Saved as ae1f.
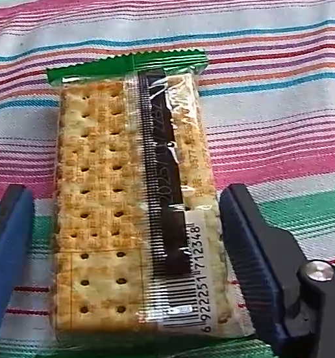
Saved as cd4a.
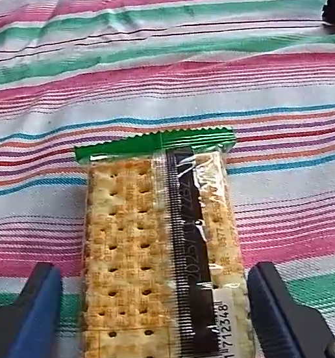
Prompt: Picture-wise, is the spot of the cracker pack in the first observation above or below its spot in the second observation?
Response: above

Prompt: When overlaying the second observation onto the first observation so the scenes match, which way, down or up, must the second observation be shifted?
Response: up

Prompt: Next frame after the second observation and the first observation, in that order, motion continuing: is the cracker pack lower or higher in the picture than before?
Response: higher

